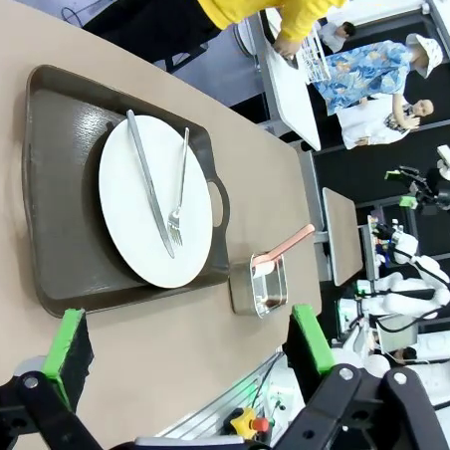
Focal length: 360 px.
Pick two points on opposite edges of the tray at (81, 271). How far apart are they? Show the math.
Actual span ≈ 28.1 cm
Edge pixels: (111, 89), (139, 300)
Span in the image = √((139 - 111)² + (300 - 89)²) = 213 px
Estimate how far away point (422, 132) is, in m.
3.529
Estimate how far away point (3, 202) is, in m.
0.340
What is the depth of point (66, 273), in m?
0.390
